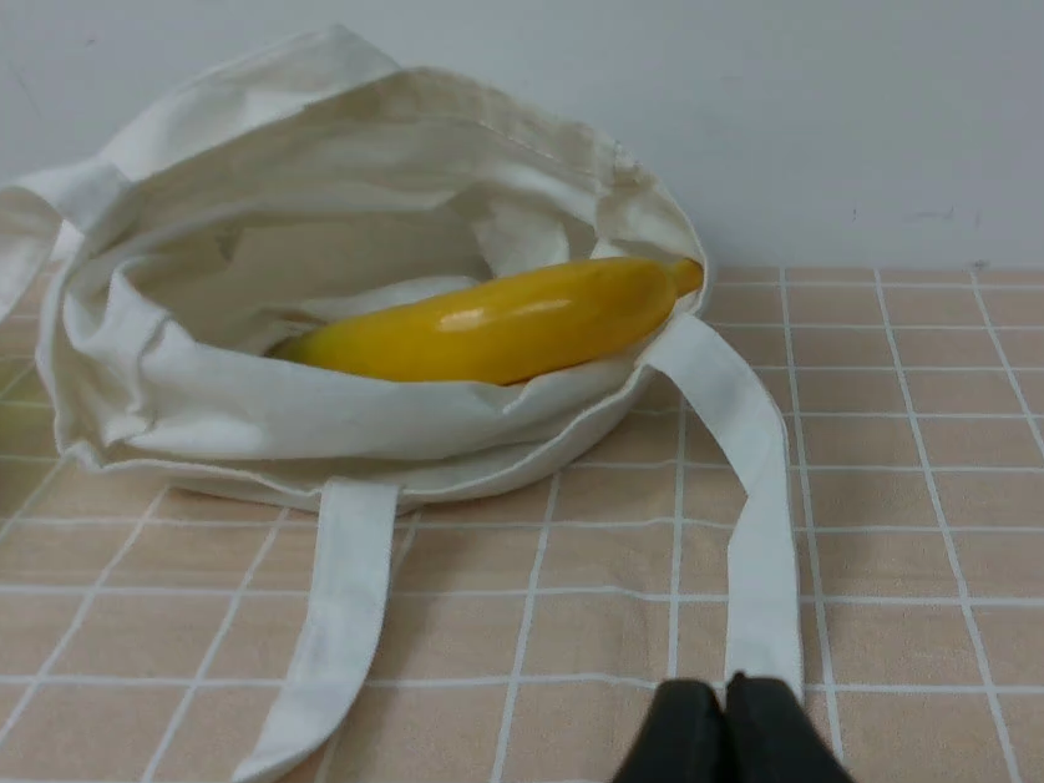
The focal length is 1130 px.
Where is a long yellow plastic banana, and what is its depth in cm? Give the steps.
Location: (488, 329)
Opposite edges: (479, 285), (502, 386)
Apparent span = √((502 - 479)² + (386 - 285)²) = 104 px
True span ≈ 3.8 cm
Depth = focal length × true span / apparent span = 1130 × 3.8 / 104 = 41.3 cm
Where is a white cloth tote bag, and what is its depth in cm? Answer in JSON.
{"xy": [239, 412], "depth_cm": 35.6}
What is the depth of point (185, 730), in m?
0.332
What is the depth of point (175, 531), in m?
0.403
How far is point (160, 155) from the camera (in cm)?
39.1
